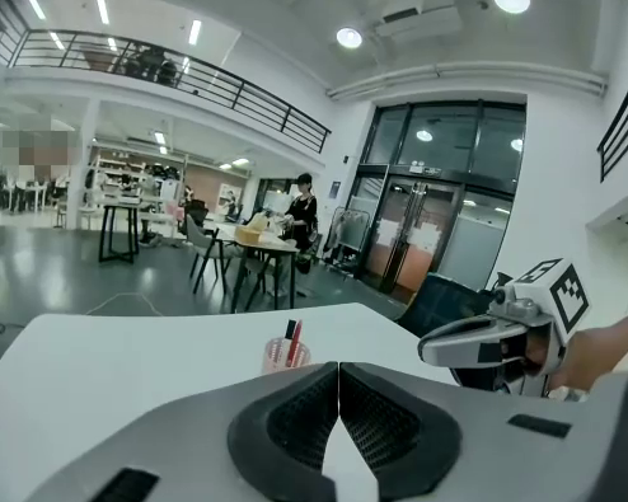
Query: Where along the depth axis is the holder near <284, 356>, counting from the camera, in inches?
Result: 13.7 in.
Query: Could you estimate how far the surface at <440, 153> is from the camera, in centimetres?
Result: 326.3 cm.
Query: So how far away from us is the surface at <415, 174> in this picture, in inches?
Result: 139.1 in.
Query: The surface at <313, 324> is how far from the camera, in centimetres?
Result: 63.4 cm.
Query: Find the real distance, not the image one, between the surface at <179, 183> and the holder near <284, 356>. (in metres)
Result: 4.522 m.
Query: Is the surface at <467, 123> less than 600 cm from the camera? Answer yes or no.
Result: Yes.
